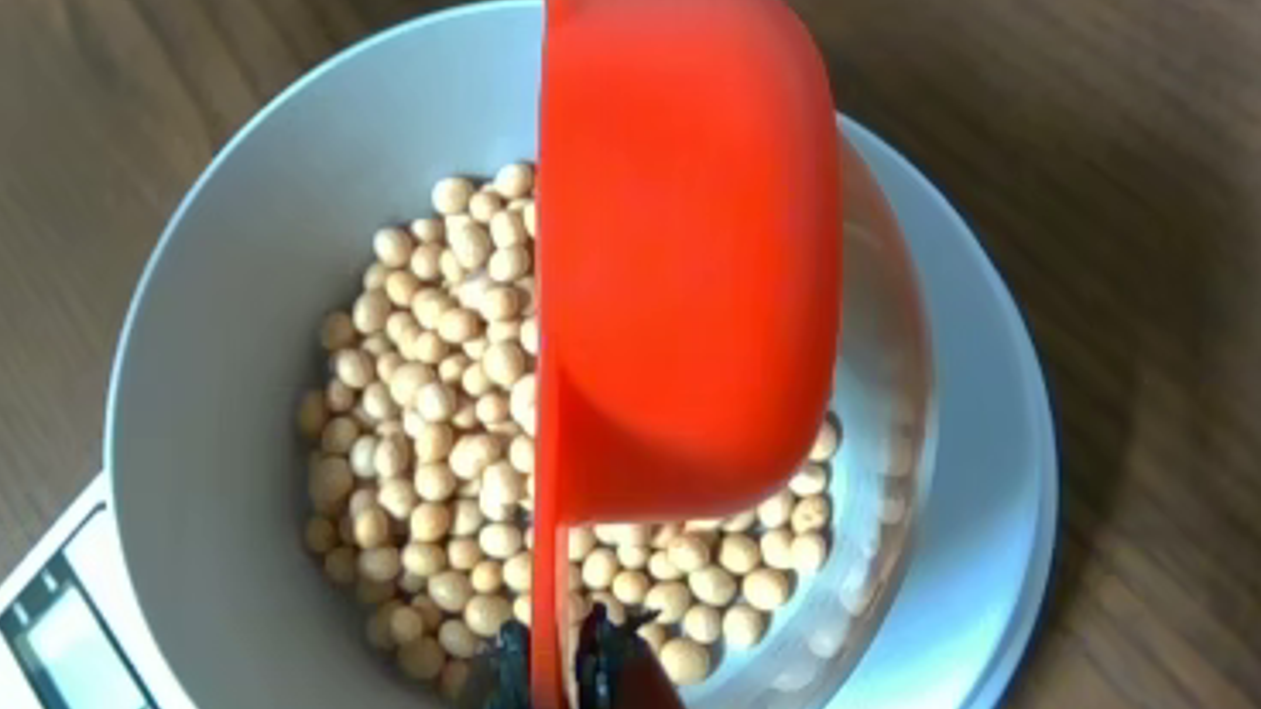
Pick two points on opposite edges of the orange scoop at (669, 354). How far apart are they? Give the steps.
True size ≈ 2.7 cm
Opposite edges: (543, 353), (834, 357)
Size in the image = √((834 − 543)² + (357 − 353)²) = 291 px
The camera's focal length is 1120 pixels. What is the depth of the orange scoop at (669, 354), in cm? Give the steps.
Distance from the camera = focal length × true size / size in the image = 1120 × 2.7 / 291 = 10.4 cm
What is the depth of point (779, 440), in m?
0.10
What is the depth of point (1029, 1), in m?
0.23
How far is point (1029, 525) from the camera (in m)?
0.17
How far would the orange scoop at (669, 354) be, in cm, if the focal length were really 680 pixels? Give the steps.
Distance from the camera = focal length × true size / size in the image = 680 × 2.7 / 291 = 6.3 cm
